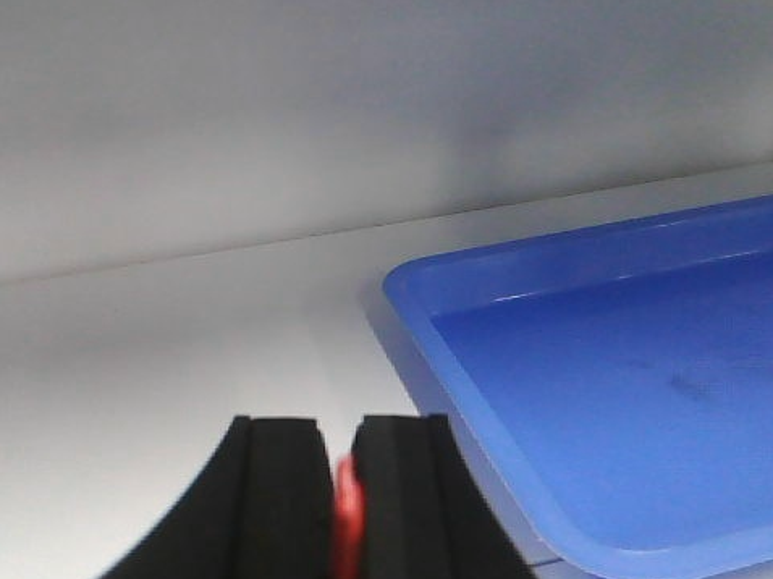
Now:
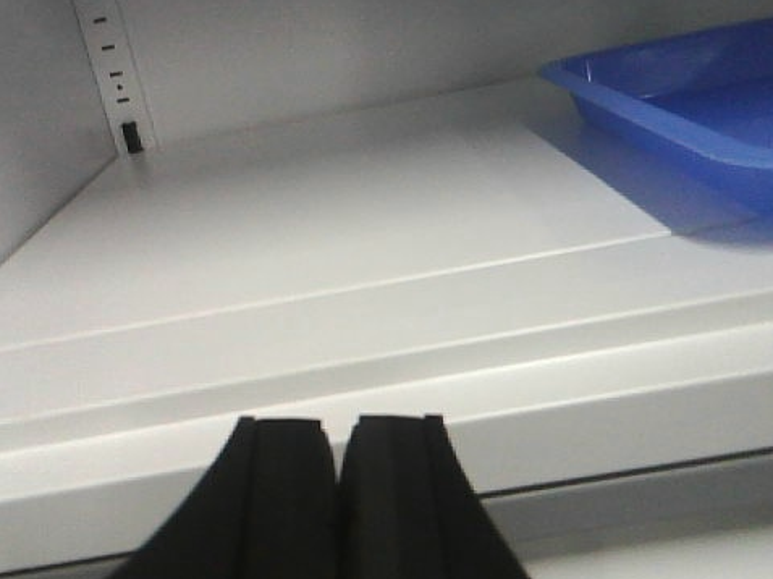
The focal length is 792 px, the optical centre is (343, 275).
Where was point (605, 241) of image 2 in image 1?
hidden
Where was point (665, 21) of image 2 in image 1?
[497, 178]
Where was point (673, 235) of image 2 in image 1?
hidden
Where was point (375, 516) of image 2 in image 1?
on the gripper
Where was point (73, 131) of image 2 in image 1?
out of view
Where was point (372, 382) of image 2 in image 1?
out of view
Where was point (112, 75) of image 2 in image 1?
out of view
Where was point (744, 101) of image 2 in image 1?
[562, 328]
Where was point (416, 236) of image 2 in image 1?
hidden
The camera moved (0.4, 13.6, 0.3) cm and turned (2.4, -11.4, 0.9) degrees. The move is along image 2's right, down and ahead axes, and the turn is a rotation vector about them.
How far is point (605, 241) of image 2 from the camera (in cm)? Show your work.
In image 1: hidden, so can't triangulate
Estimated depth ≈ 27.9 cm
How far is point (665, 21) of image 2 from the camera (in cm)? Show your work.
In image 1: (497, 178)
Lens distortion: small
Without the rotation = (497, 178) rotated by (-2.4, 11.4, -0.9) degrees = (667, 203)
Shift in y = 203 - 21 = 182 px
Pixels from centre = 203 - 275 = -72 px
Depth = (focal length * move down - pixels from centre * move ahead) / shift = (792 * 13.6 - (-72) * 0.3) / 182 = (10771.2 - (-21.6)) / 182 = 10792.8 / 182 = 59.3 cm
